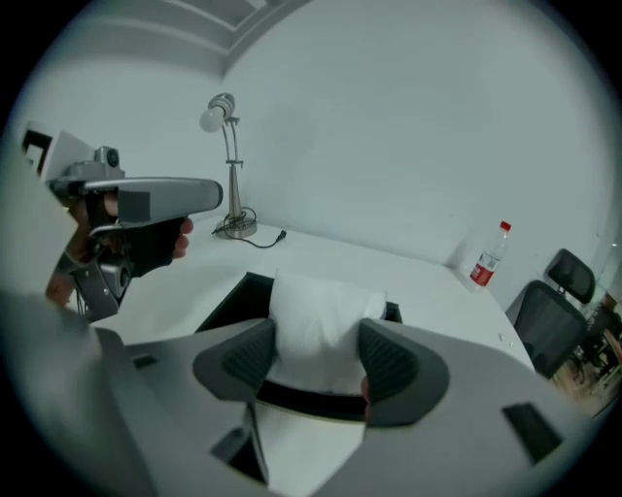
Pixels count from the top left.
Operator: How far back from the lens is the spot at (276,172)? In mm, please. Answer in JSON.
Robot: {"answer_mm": 514}
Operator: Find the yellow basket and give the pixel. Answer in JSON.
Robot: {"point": null}
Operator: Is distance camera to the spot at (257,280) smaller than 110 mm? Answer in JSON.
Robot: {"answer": false}
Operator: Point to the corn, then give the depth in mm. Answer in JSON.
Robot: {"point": null, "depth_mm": null}
